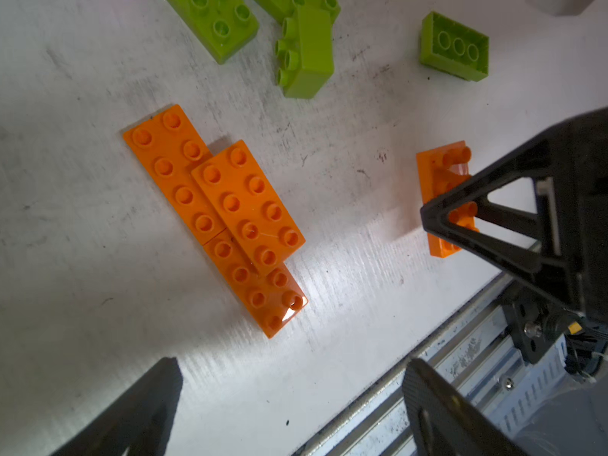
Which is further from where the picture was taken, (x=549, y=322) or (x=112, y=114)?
(x=549, y=322)

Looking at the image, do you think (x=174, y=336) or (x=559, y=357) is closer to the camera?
(x=174, y=336)

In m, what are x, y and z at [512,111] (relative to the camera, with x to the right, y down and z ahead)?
(0.194, -0.102, 0.248)

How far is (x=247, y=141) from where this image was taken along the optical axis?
0.150 m

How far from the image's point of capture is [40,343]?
0.112 meters

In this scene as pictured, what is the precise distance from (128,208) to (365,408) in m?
0.190

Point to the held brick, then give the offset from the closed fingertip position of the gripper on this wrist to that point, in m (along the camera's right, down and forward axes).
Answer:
(442, 178), offset (0.099, -0.082, 0.083)

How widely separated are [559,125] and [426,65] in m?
0.134

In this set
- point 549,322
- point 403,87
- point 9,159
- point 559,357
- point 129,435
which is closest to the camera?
point 129,435

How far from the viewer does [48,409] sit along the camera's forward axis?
0.113 m

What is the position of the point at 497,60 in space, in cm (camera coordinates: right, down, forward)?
(17.6, -14.3, 24.0)

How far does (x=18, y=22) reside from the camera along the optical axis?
11.0 centimetres

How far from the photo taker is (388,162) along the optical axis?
0.627ft

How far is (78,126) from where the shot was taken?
11.8cm

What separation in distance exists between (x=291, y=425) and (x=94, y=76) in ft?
0.700

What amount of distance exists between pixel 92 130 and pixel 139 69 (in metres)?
0.038

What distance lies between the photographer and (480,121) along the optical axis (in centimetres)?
23.0

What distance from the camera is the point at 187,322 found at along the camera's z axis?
13.7cm
